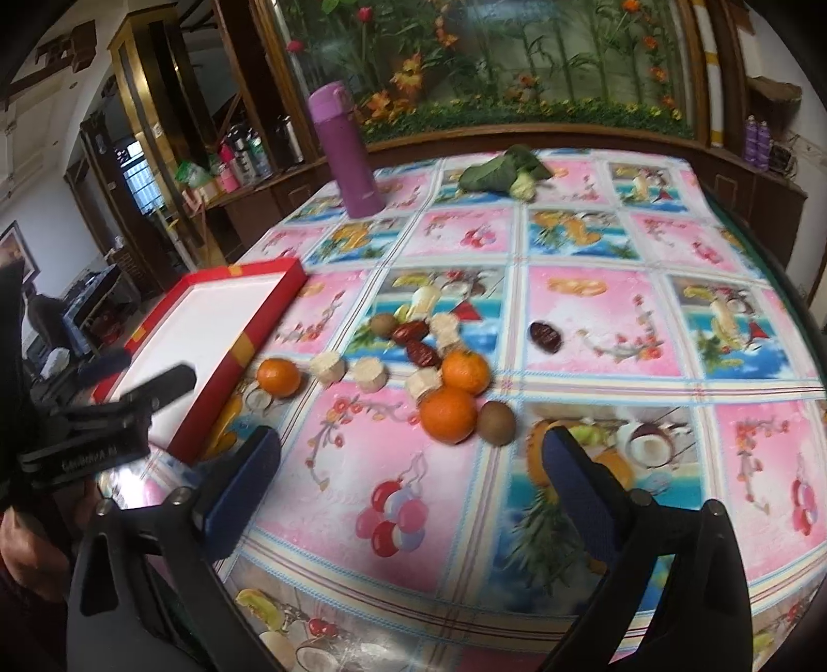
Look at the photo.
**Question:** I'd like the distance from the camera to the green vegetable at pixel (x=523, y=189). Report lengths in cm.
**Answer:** It's about 36.7 cm away.

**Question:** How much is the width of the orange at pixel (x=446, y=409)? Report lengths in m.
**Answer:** Just about 0.031 m.

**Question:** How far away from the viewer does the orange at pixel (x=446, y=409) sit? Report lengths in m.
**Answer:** Somewhere near 0.164 m.

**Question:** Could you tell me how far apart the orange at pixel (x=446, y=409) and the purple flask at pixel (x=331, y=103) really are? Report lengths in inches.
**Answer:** Somewhere around 16.4 in.

